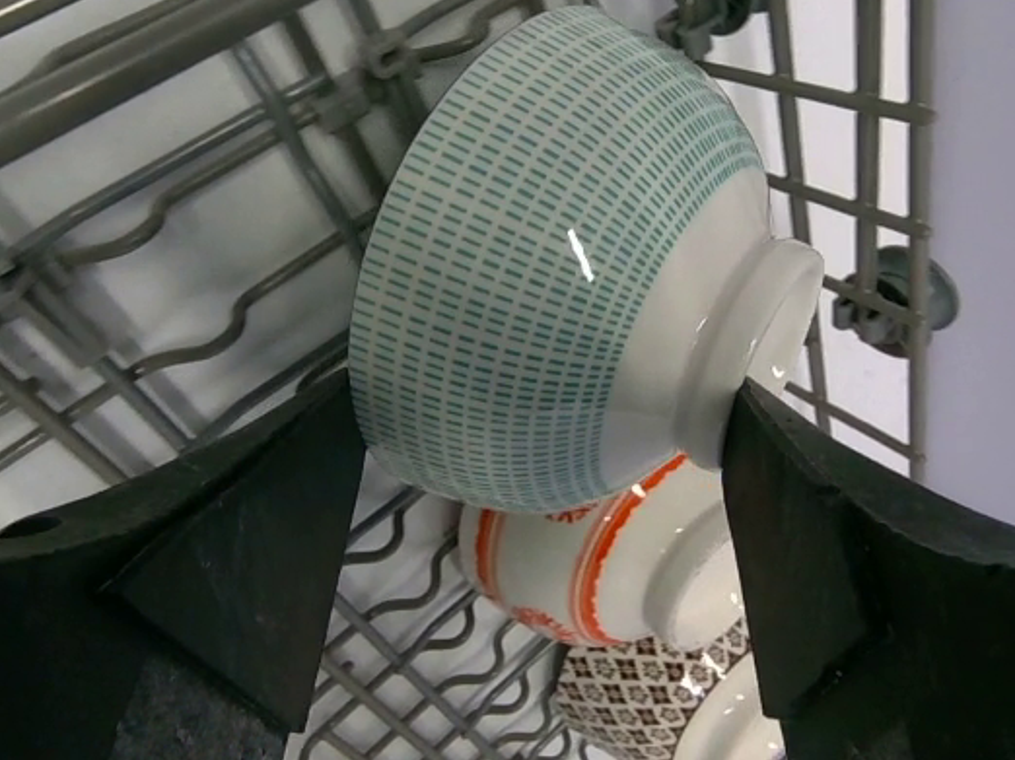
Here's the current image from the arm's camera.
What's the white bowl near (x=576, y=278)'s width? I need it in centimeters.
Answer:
About 6.6 centimeters, judging by the image.
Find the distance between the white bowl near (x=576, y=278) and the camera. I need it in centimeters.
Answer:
12.2 centimeters.
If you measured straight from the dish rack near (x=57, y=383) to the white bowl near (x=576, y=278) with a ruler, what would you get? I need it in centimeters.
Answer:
Just about 11.5 centimeters.
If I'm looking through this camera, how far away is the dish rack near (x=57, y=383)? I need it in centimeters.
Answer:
Approximately 15.7 centimeters.
